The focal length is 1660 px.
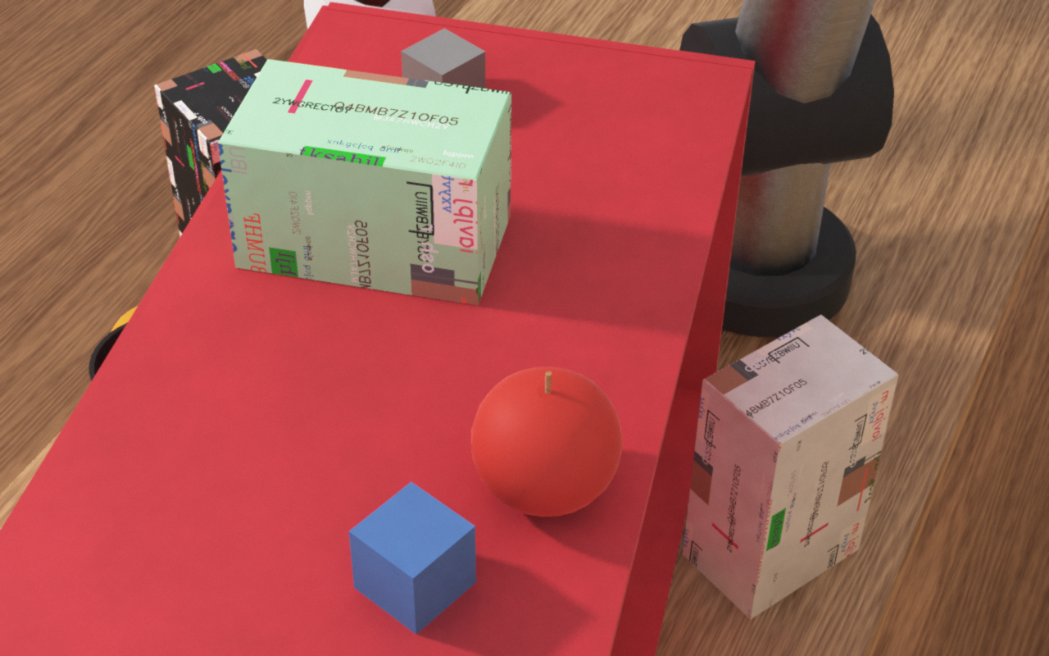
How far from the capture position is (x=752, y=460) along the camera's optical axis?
0.904 m

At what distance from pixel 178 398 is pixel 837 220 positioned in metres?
0.607

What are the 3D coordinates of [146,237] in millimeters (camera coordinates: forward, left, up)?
(2472, 562, 135)

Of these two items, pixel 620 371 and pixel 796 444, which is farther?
pixel 796 444

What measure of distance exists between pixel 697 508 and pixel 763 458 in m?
0.093

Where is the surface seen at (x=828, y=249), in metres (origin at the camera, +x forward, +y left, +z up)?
(1.174, -0.214, 0.055)

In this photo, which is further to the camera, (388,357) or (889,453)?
(889,453)

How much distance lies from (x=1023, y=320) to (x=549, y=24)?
1167 millimetres

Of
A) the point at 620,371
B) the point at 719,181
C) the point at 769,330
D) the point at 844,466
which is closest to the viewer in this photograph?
the point at 620,371

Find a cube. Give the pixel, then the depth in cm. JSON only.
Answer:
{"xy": [413, 557], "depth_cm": 62.8}

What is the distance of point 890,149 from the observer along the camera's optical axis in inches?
51.96

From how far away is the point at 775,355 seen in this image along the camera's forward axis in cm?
92.6

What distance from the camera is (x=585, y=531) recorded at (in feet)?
2.241

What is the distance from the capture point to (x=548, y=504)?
662mm

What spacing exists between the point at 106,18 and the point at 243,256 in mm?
2255

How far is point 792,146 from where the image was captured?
1062 mm

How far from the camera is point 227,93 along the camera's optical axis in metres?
1.035

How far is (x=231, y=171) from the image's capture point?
0.761m
